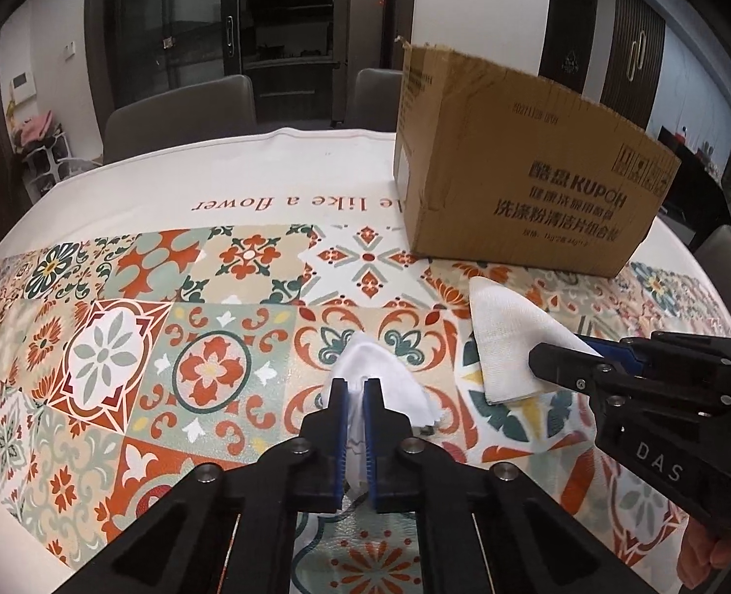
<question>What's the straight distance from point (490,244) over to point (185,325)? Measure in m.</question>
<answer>Roughly 0.221 metres in a straight line.</answer>
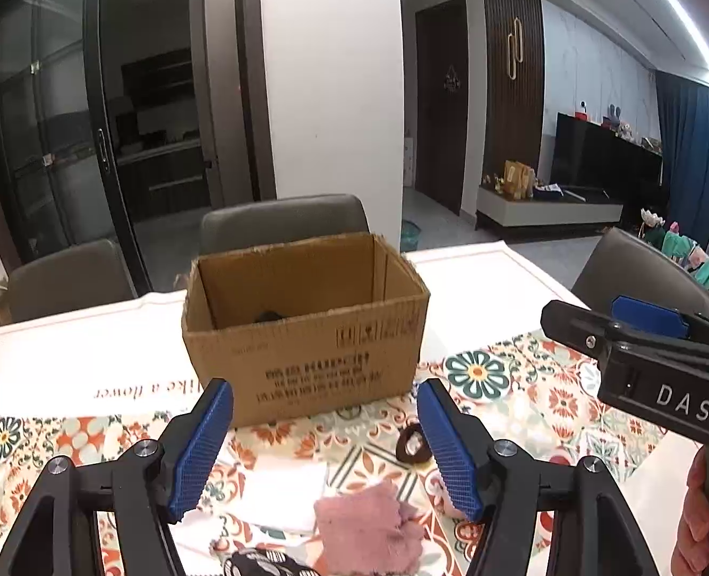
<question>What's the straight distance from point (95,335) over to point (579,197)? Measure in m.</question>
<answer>Roughly 3.409 metres in a straight line.</answer>
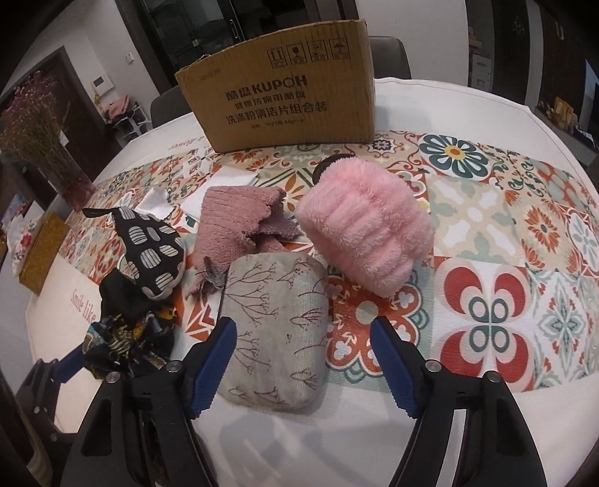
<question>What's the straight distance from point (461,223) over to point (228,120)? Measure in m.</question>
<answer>Roughly 0.289 metres in a straight line.</answer>
